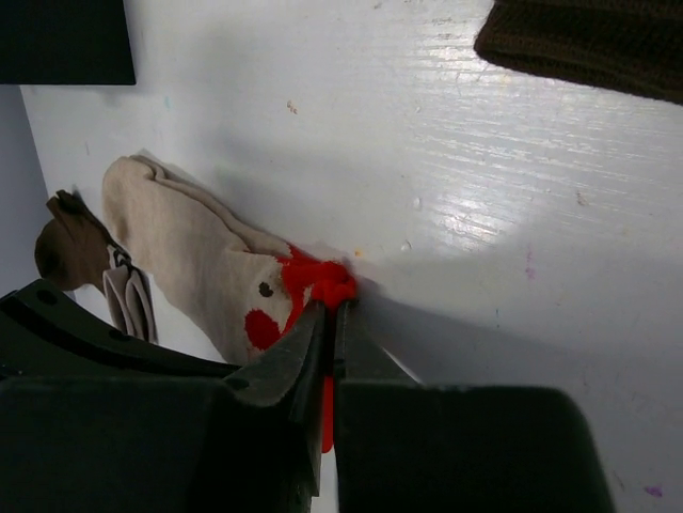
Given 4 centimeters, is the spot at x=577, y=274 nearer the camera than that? no
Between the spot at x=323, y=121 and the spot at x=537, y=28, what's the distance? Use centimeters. 7.4 centimeters
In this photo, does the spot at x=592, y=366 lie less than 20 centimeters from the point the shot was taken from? yes
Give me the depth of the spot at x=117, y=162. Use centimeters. 24.8 centimeters
